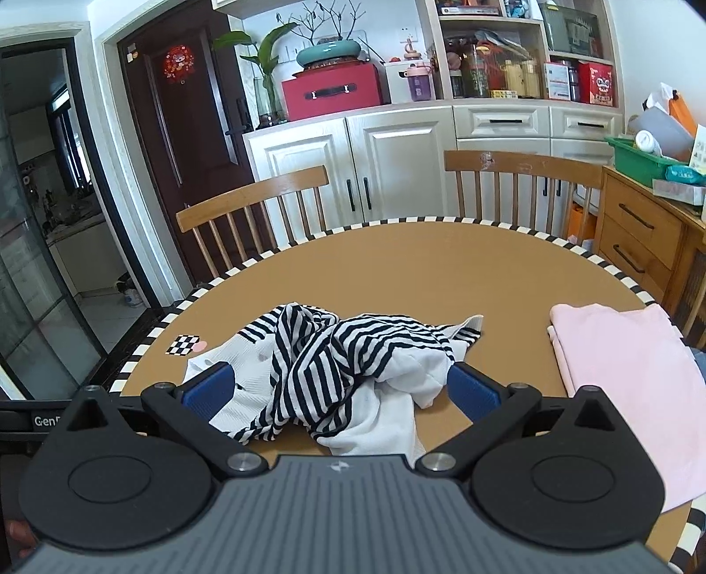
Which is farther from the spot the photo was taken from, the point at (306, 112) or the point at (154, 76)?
point at (154, 76)
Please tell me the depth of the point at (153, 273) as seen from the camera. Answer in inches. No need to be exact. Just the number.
71
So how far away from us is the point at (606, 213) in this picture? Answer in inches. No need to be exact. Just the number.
31
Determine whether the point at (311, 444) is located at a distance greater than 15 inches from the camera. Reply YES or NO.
NO
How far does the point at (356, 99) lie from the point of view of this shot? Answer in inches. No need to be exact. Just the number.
44
